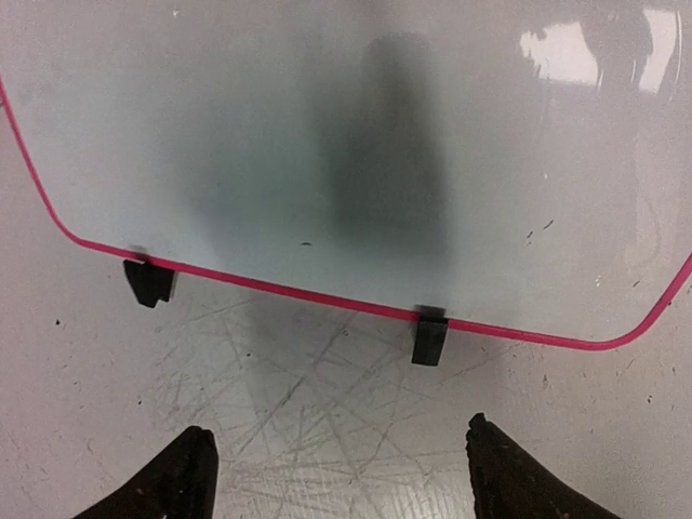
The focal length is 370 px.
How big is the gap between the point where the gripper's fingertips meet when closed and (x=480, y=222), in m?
0.09

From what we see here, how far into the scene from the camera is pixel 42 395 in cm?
22.5

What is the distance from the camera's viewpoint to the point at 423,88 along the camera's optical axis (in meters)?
0.10

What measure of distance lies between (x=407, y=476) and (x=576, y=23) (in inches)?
8.27

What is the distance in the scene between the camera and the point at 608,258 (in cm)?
11.7

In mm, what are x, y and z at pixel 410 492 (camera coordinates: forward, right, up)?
(174, 39, -126)

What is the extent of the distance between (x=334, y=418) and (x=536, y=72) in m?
0.18

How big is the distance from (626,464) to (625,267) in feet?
0.45

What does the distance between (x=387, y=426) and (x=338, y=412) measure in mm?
27

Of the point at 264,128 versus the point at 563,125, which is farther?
the point at 264,128

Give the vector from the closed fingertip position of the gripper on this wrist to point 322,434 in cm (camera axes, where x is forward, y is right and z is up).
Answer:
(9.5, -1.1, -4.4)

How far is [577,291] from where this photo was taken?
0.13 metres

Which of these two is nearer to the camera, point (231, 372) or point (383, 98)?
point (383, 98)

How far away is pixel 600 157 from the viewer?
0.09m

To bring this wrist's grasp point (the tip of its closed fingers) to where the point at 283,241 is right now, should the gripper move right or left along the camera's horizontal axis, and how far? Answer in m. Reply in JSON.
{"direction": "left", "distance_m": 0.025}

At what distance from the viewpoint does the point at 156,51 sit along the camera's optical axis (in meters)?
0.11

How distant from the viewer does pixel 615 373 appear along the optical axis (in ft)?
0.55

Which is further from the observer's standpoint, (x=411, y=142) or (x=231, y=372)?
(x=231, y=372)

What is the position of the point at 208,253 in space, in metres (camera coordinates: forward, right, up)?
(0.177, -0.064, 0.003)

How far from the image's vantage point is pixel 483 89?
9.4 centimetres

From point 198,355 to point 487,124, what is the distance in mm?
195

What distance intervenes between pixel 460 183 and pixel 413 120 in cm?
2.6

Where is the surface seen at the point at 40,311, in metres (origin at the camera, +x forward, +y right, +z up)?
(0.241, -0.249, -0.043)

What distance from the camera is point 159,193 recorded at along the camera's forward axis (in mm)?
158

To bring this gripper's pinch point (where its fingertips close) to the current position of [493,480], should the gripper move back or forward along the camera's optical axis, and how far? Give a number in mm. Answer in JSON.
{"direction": "back", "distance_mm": 18}

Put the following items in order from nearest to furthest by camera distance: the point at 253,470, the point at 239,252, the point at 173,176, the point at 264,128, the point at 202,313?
the point at 264,128 < the point at 173,176 < the point at 239,252 < the point at 253,470 < the point at 202,313

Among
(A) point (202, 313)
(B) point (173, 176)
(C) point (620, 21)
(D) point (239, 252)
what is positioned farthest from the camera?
(A) point (202, 313)
